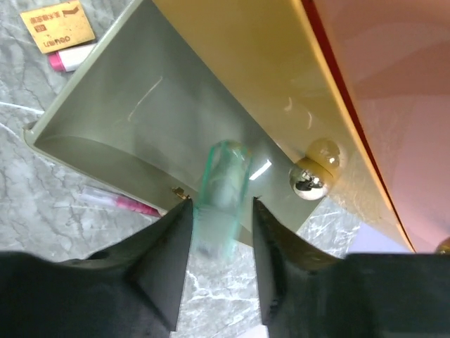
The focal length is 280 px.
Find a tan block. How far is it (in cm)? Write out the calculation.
Position in the image: (60, 26)
Opposite edges: (31, 33), (86, 18)
Apparent size = √((86 - 31)² + (33 - 18)²) = 57 px
Physical size ≈ 3.1 cm
Depth = focal length × physical size / apparent size = 280 × 3.1 / 57 = 15.2 cm
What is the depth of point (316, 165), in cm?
14.3
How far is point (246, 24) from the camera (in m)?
0.076
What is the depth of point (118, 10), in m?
0.182
